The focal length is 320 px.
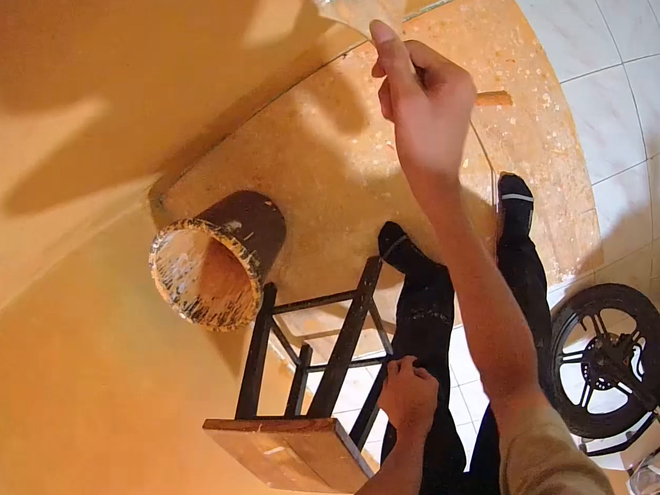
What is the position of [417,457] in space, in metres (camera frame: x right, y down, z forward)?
(0.116, 0.262, 0.334)

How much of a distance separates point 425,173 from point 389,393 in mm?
388

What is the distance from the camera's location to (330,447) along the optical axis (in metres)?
0.492

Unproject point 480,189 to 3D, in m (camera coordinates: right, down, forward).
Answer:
(0.399, -0.159, 0.780)

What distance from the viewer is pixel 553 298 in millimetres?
849

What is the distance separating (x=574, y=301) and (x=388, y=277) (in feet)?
2.221

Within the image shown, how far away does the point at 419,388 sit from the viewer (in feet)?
1.459

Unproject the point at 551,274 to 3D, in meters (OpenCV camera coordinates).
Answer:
(0.679, 0.067, 0.813)

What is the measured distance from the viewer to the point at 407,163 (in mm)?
218

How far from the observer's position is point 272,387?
1123mm

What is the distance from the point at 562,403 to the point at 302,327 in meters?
0.928

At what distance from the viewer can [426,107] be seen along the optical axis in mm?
192

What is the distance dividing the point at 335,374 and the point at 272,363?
25.29 inches

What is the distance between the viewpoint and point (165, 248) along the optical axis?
0.711 meters

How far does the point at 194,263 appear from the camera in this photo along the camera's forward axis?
0.826 m

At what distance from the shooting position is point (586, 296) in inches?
33.64
